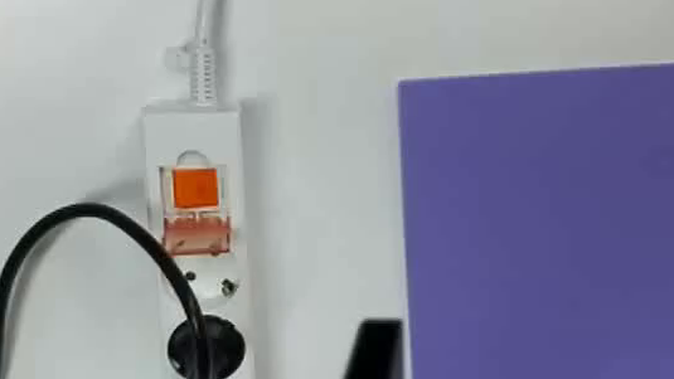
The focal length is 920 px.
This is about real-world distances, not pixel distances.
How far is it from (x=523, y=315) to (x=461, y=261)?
5.4 cm

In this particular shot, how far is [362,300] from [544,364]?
12.5 centimetres

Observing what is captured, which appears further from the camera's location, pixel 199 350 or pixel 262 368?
pixel 262 368

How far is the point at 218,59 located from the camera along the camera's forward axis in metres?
0.505

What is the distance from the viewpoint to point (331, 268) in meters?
0.539

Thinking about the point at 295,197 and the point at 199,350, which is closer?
the point at 199,350

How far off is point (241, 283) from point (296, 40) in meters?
0.133

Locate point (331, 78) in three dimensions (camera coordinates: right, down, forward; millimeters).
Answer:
(-1, -60, 512)

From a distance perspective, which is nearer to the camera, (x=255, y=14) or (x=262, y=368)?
(x=255, y=14)

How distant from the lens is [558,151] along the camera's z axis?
533 millimetres

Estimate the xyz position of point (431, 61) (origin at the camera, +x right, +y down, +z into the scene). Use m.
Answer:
(0.053, -0.071, 0.515)

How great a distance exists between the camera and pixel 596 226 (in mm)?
546

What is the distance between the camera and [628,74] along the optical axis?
525 millimetres

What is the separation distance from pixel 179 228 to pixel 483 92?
181mm

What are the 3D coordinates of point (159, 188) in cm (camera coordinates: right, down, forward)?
(-8.7, 0.0, 48.3)

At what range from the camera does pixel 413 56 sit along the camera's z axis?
0.513 metres

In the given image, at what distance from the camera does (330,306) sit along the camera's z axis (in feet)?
1.786

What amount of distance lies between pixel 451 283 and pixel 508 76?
127 mm

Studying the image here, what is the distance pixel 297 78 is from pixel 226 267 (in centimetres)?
10.8

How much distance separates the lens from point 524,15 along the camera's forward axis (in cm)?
51.4

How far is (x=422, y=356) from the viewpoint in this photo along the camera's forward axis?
1.825ft
